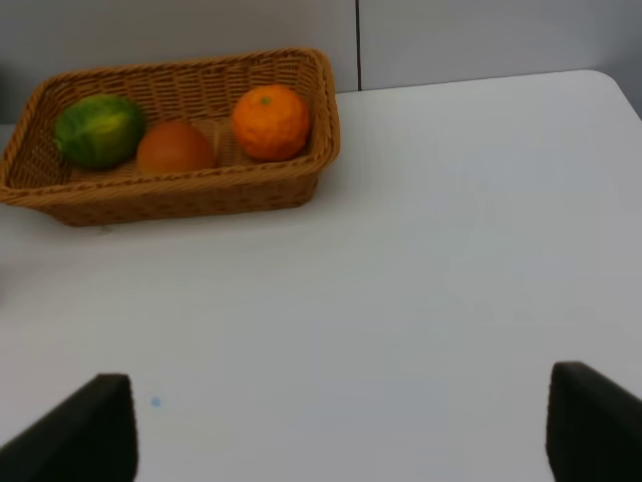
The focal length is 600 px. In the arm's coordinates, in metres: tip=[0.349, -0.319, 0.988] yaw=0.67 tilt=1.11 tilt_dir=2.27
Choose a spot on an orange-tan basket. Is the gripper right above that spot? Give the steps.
Orange-tan basket: at (181, 195)
Going straight down, the gripper lands: below the image
Offset right in the image ≈ -0.137 m
Offset up in the image ≈ 0.327 m
Image right, in the arm's axes = (cos(yaw), sin(yaw)) = (cos(0.67), sin(0.67)) = (0.784, 0.621)
Image up, in the arm's axes = (-sin(yaw), cos(yaw)) = (-0.621, 0.784)
Move = offset right × image right + offset up × image up = -0.137 × (0.784, 0.621) + 0.327 × (-0.621, 0.784) = (-0.310, 0.171) m
New position = tip + move = (0.349, -0.319) + (-0.310, 0.171) = (0.039, -0.148) m
Distance to move = √((-0.310)² + 0.171²) = 0.354 m
Lined up (within 0.02 m)? 0.354 ≥ 0.02, so no
